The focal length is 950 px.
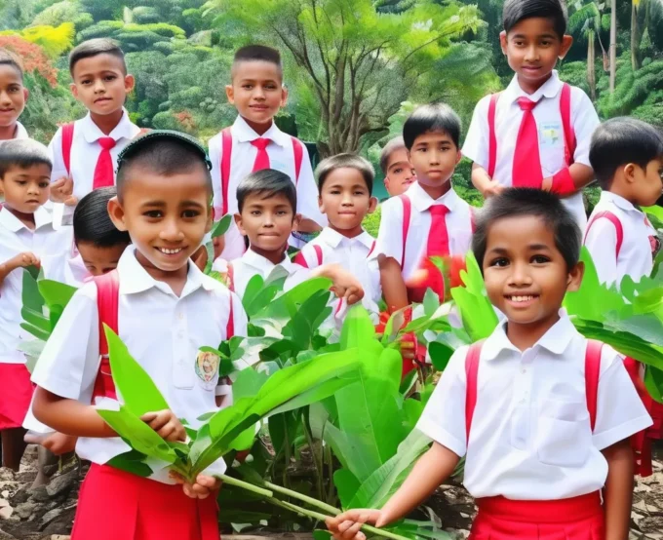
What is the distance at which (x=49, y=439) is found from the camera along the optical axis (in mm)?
2145

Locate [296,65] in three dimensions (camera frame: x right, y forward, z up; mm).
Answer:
(-909, 24938, 5365)

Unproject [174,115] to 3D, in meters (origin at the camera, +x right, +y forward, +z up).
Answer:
(-4.75, 28.61, 4.66)

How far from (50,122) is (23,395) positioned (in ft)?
76.5

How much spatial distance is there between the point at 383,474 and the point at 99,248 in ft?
3.33

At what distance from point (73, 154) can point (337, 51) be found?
20.9m

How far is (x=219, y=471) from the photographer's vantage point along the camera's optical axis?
6.53ft

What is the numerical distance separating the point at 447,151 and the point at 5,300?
185 cm

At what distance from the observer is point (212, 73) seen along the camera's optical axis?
29188 millimetres

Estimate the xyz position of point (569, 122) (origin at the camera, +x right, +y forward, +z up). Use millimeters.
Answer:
(985, 3924, 610)

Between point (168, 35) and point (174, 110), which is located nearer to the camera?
point (174, 110)

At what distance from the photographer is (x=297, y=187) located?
4.39 metres

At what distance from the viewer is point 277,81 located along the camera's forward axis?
4.29 metres

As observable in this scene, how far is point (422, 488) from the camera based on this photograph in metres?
1.86

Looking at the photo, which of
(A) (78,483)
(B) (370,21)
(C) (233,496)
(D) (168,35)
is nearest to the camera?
(C) (233,496)

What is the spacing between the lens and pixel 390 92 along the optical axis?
2505cm

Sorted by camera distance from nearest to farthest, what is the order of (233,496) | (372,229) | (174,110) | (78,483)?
(233,496)
(78,483)
(372,229)
(174,110)

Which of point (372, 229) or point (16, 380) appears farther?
point (372, 229)

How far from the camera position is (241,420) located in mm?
1820

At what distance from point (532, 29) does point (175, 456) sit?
100 inches

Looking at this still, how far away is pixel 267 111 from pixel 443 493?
1951 mm

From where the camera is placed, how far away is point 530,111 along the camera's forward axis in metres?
3.92

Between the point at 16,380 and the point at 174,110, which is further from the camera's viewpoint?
the point at 174,110
